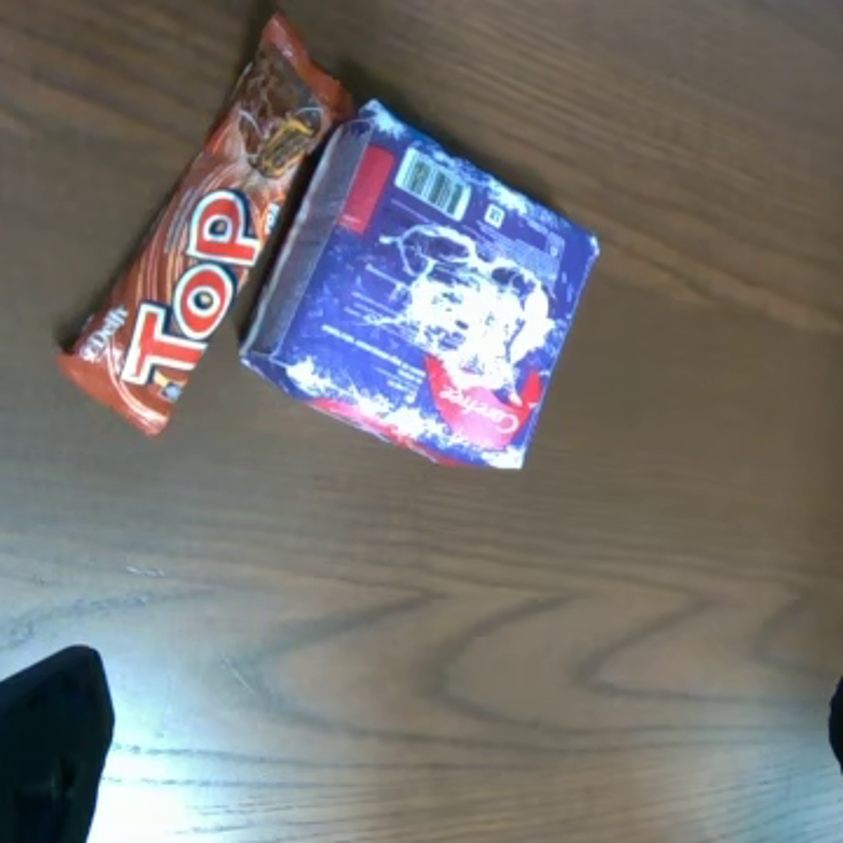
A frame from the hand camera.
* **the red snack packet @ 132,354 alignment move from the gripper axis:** left by 13.4 cm / down by 3.6 cm
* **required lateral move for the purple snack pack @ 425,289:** left
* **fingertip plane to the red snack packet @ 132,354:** 21.1 cm
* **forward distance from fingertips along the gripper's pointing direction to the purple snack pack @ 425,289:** 23.8 cm
